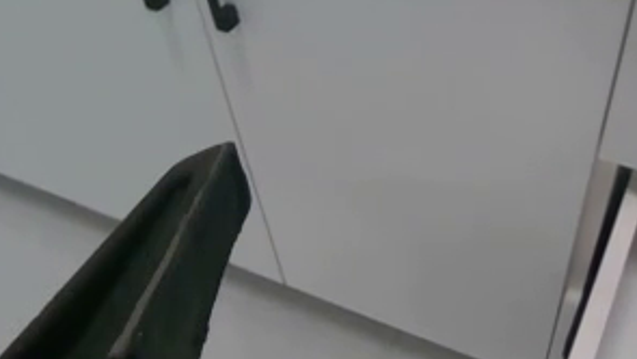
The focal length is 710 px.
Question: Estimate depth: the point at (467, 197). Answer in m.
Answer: Estimated at 0.661 m.

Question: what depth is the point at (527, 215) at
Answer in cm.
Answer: Looks like 63.5 cm.

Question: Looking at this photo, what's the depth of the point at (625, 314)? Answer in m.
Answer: It's 0.626 m away.

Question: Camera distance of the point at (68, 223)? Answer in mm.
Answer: 1204 mm from the camera.

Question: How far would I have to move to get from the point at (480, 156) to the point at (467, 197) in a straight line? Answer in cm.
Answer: approx 6.2 cm

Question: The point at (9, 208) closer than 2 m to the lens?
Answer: yes

